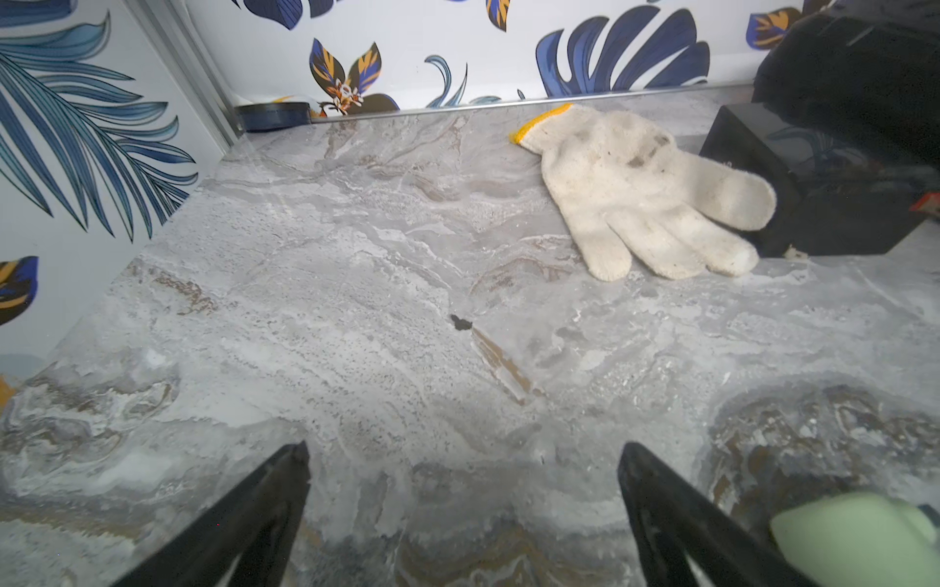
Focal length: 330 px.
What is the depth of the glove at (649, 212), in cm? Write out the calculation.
Real size ≈ 18.6 cm
Edge pixels: (528, 150), (754, 266)
Size in the image = √((754 - 528)² + (266 - 150)²) = 254 px
Depth = focal length × real size / size in the image = 330 × 18.6 / 254 = 24.2 cm
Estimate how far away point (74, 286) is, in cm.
25.1
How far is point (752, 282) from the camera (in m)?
0.192
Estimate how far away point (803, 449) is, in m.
0.138
